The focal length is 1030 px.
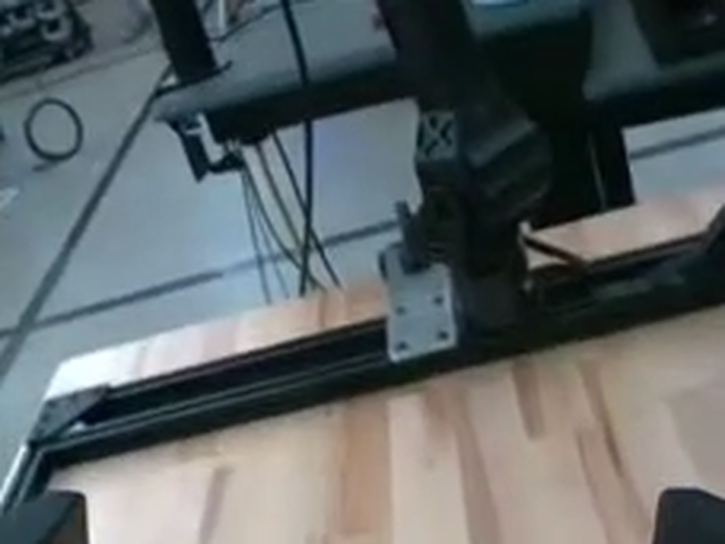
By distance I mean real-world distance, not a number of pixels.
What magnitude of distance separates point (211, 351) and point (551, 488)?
34.7cm

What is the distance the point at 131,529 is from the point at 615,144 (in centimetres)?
57.5

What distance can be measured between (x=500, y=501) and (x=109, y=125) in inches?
182.81

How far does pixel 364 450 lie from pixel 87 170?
4032mm

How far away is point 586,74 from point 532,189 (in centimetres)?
32.9

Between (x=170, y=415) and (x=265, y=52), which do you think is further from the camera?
(x=265, y=52)

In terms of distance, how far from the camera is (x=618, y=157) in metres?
0.989

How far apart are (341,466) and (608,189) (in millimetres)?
452

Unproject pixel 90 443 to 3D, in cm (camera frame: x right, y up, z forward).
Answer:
(-21.0, -13.2, 77.2)

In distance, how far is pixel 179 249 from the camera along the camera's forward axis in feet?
11.251

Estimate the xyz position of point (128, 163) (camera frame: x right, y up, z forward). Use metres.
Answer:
(-1.008, 0.459, 4.400)

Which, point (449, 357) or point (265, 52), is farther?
point (265, 52)

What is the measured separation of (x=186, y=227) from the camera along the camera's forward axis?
359.1 cm

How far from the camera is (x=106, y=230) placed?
3.794 m

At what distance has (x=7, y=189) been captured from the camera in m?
4.633

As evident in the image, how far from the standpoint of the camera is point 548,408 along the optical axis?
0.671m

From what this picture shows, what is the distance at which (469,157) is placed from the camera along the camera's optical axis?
0.672 meters

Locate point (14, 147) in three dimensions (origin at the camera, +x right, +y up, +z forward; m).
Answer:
(-1.752, 0.619, 5.101)

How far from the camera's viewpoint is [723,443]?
0.594 metres

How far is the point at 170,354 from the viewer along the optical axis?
0.865m
